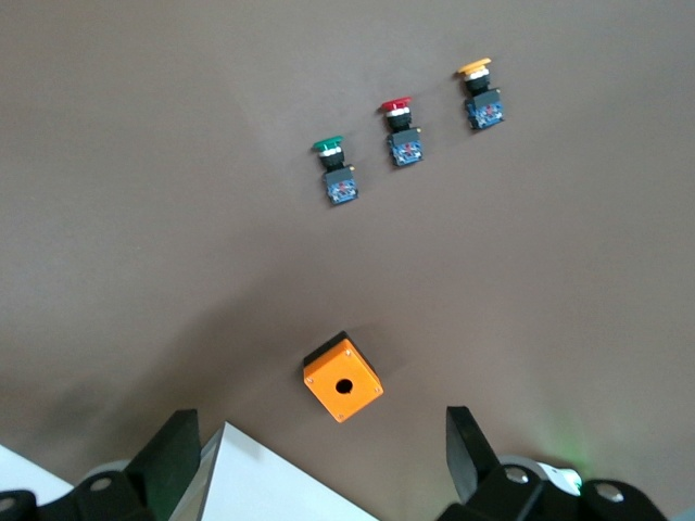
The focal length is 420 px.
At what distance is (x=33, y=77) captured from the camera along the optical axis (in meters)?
0.473

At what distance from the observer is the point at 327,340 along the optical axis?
1.903ft

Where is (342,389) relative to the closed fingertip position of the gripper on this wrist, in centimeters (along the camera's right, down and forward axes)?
(0.1, 10.3, 37.5)

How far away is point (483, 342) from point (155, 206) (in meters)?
0.480

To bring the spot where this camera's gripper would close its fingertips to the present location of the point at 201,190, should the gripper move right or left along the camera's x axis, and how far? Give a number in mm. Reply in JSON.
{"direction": "left", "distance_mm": 173}

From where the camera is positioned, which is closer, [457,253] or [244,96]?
[244,96]

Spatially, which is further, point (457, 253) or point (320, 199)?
point (457, 253)

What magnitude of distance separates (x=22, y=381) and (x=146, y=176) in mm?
319

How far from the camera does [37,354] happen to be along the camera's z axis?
540mm

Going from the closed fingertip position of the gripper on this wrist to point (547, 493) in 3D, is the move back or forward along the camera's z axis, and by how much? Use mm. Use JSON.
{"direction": "back", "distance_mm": 60}

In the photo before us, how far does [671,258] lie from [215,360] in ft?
2.204

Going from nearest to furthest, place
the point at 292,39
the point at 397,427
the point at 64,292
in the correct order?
the point at 292,39, the point at 64,292, the point at 397,427

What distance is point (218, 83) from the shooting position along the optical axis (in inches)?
19.49

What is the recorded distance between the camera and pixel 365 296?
0.573 meters

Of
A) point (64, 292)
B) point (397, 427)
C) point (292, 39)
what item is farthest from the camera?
point (397, 427)

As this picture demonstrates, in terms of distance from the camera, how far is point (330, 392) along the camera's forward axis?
529mm

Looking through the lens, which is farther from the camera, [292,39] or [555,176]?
[555,176]

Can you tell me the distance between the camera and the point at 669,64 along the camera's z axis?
0.549 meters

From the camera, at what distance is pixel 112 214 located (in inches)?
20.24

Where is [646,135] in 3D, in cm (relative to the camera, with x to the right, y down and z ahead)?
(40.4, -17.3, 56.7)

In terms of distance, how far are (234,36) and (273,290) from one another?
12.23 inches

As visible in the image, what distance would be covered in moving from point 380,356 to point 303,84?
0.373 metres

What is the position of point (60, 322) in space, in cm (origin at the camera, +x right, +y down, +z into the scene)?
(-37.2, 7.8, 53.5)

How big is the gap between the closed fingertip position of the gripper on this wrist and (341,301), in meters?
0.407

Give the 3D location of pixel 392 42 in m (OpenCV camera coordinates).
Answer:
(0.052, -0.266, 0.507)

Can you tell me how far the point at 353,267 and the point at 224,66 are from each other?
0.955ft

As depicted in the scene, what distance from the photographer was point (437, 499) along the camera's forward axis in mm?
659
